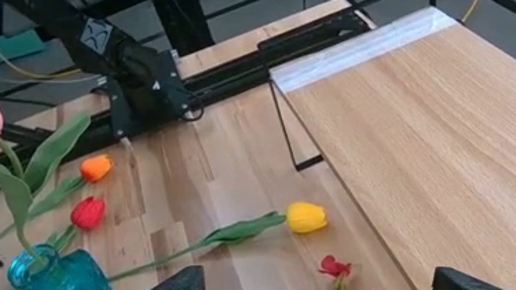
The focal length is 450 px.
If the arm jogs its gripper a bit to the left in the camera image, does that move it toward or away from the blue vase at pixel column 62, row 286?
Toward.
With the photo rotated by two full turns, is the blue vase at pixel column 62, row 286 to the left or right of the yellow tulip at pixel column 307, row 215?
Left.
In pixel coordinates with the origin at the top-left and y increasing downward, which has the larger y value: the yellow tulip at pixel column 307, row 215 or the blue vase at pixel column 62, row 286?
The blue vase.
